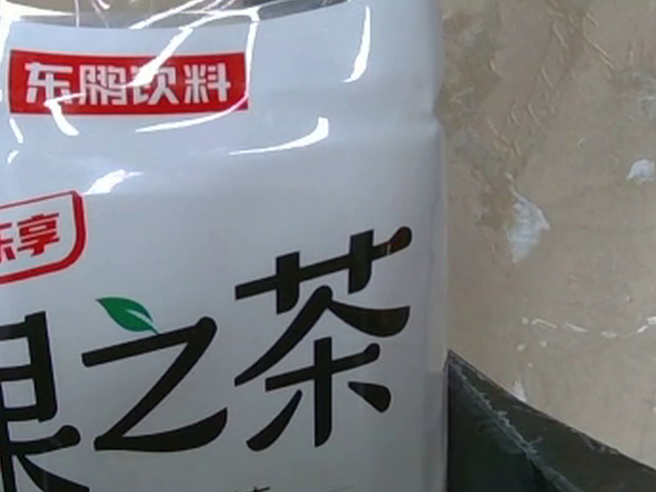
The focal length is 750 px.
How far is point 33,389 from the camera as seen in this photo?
0.289 feet

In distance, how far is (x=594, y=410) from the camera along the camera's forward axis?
268 mm

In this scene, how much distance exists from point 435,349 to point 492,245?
0.19 m

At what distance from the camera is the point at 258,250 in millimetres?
86

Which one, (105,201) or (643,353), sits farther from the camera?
(643,353)

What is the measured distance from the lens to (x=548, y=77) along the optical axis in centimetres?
30.2

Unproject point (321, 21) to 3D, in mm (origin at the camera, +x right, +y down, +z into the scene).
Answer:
(-1, -25, 84)

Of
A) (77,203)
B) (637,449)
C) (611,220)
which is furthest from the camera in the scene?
(611,220)

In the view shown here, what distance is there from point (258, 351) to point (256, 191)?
2.0cm

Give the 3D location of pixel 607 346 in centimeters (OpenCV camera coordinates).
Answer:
(9.9, 3.5, 27.2)

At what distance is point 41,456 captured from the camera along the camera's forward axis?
0.296ft

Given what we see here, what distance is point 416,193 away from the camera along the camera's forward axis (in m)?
0.09

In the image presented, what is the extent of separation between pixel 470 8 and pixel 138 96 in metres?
0.26

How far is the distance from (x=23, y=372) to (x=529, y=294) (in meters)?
0.22

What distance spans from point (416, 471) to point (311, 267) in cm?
3.4

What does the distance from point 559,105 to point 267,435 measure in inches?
9.46

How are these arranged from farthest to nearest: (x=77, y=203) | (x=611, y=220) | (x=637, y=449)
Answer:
(x=611, y=220), (x=637, y=449), (x=77, y=203)

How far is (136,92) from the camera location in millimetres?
81

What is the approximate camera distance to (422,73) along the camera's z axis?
88 millimetres

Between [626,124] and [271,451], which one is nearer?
[271,451]

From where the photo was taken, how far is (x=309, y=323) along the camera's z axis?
90mm

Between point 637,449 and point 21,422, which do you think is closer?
point 21,422

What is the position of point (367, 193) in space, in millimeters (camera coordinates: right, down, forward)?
(4, -6, 87)
